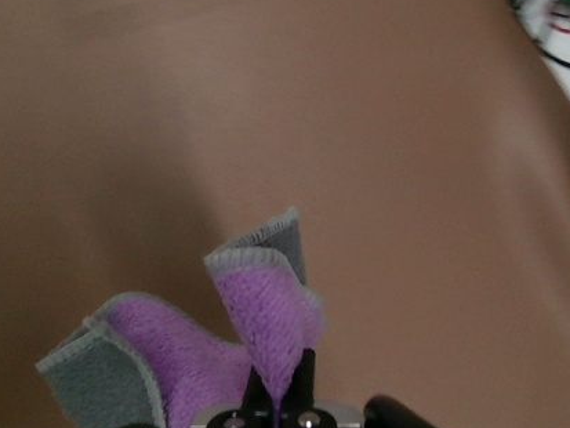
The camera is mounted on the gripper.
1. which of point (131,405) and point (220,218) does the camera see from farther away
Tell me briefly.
It would be point (220,218).
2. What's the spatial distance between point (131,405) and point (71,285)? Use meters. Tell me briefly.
Approximately 0.320 m.
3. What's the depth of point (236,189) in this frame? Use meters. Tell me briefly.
0.498 m.
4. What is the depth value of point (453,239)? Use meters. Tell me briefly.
Looks like 0.491 m.
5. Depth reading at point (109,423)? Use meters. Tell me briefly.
Roughly 0.178 m from the viewpoint.
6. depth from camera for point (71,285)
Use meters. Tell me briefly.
It's about 0.468 m away.
